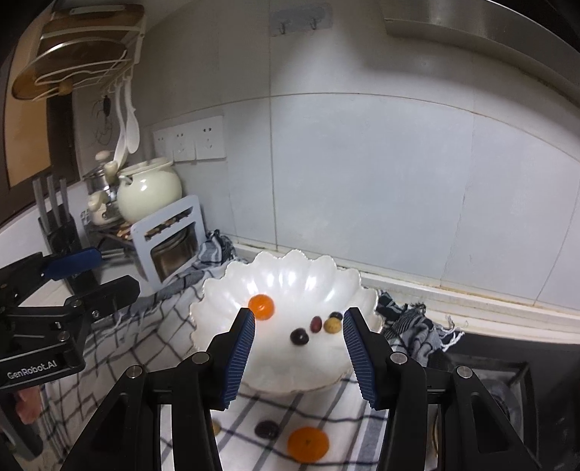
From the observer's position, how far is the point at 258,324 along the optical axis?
0.363 metres

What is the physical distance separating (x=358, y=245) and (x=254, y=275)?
0.649 ft

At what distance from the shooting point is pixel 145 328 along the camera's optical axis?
34.2 centimetres

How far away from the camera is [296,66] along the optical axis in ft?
1.023

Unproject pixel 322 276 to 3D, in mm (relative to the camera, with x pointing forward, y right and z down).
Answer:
(422, 59, 74)

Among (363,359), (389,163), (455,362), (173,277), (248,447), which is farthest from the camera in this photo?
(173,277)

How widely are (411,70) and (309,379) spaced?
45.5 centimetres

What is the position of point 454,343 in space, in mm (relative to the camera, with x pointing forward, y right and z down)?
(284, 270, 173)

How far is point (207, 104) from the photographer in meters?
0.410

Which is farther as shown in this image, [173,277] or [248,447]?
[173,277]

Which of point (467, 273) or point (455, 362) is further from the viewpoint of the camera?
point (467, 273)

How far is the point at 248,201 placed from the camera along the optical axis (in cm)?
47.3

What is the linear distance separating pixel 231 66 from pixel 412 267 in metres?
0.504

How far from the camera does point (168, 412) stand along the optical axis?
21.7 centimetres

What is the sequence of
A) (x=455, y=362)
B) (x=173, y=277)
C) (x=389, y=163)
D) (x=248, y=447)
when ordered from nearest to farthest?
(x=248, y=447)
(x=455, y=362)
(x=389, y=163)
(x=173, y=277)

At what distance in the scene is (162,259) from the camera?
44.8 centimetres

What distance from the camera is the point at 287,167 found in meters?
0.404

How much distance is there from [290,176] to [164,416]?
0.433 metres

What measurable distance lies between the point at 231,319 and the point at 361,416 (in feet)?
0.822

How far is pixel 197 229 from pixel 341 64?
17.57 inches

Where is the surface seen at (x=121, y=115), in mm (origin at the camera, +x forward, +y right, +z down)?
(400, -403, -293)

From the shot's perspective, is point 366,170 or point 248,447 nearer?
point 248,447

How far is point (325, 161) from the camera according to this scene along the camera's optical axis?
0.369 metres
